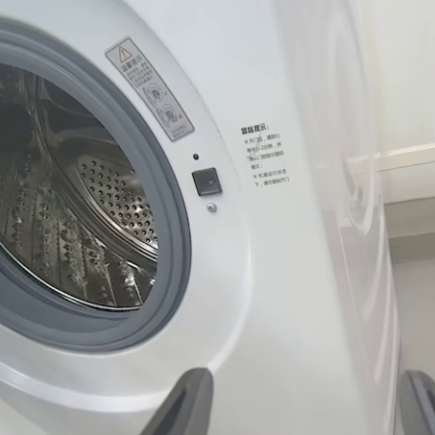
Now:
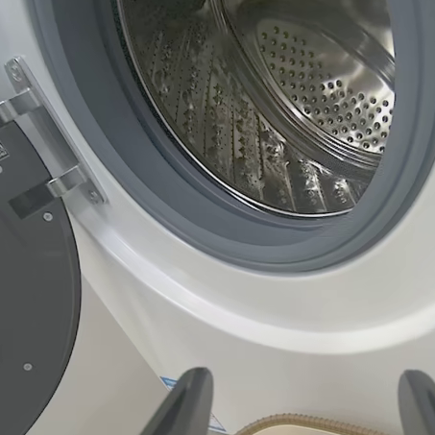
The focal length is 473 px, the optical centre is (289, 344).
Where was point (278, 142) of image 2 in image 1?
[99, 247]
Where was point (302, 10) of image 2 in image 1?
[113, 152]
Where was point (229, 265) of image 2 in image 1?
[55, 349]
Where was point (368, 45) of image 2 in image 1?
hidden
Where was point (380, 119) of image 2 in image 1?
hidden
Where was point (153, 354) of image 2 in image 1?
out of view
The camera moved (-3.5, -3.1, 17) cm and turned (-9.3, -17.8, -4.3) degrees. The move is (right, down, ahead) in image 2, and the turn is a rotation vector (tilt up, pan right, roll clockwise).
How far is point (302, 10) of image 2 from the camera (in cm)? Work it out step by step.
Match in image 1: (113, 152)
Lens distortion: too large to triangulate
Depth ≈ 59.8 cm
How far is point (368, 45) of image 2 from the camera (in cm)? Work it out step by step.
Match in image 1: hidden, so can't triangulate
Depth ≈ 57.9 cm
